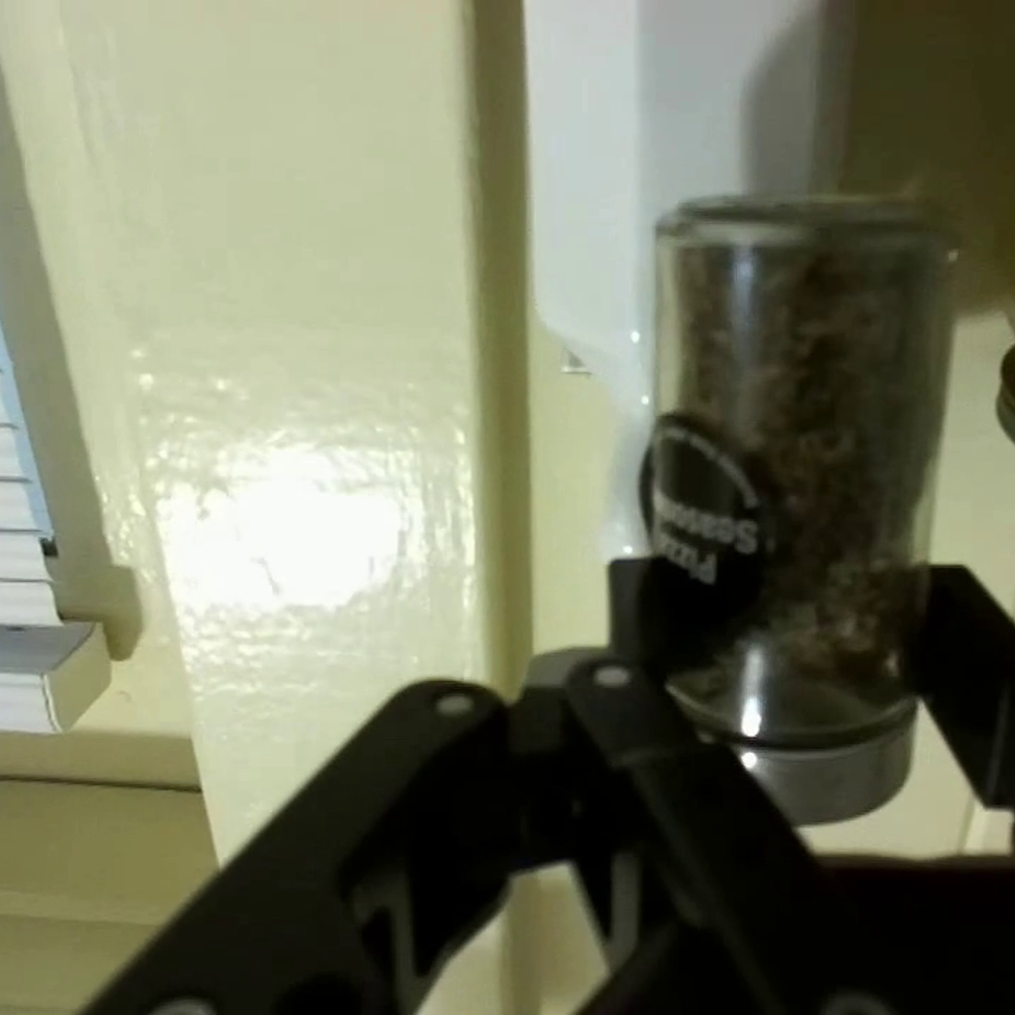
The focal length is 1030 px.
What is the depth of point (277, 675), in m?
0.278
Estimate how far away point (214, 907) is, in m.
0.087
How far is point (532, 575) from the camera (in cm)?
28.0
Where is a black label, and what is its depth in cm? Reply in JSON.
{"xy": [704, 498], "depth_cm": 14.0}
